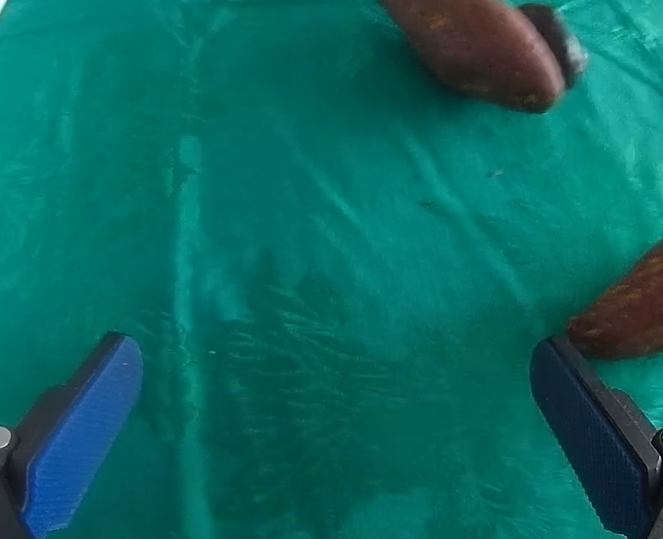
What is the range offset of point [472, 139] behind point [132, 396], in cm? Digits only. 4.7
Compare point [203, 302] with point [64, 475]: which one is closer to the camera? point [64, 475]
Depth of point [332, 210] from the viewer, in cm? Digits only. 14.6
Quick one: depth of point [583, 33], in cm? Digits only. 19.6
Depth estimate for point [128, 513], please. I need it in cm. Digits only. 10.7
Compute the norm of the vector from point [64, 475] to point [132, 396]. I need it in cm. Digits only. 4.0
